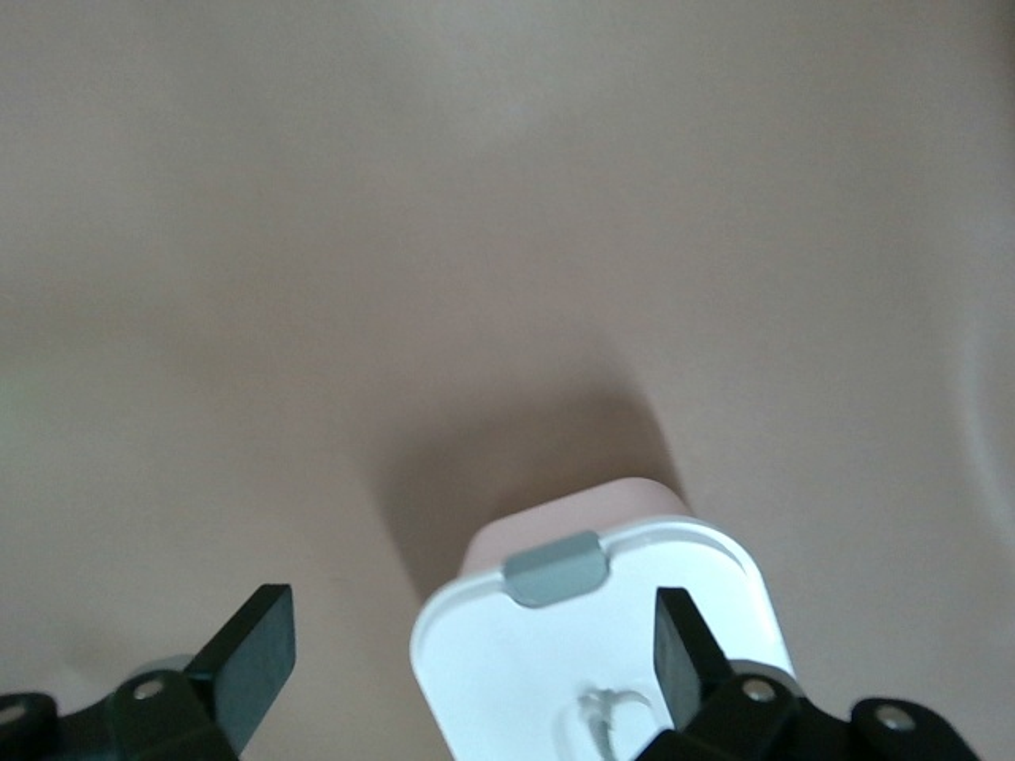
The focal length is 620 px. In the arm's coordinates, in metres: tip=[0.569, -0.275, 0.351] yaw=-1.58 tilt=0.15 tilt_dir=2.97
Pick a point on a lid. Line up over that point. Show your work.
Lid: at (533, 646)
Spot straight below the gripper: (509, 362)
Error right in the picture ≈ 0.017 m
Error up in the picture ≈ -0.160 m
Picture right, in the arm's axes = (cos(yaw), sin(yaw)) = (cos(-1.58), sin(-1.58)) = (-0.009, -1.000)
Picture up, in the arm's axes = (-sin(yaw), cos(yaw)) = (1.000, -0.009)
Move = error right × picture right + error up × picture up = 0.017 × (-0.009, -1.000) + (-0.160) × (1.000, -0.009) = (-0.160, -0.016) m
Target = tip + move = (0.569, -0.275) + (-0.160, -0.016) = (0.409, -0.291) m
Distance to move = √((-0.160)² + (-0.016)²) = 0.161 m
Lined up already (within 0.02 m)? 0.161 ≥ 0.02, so no
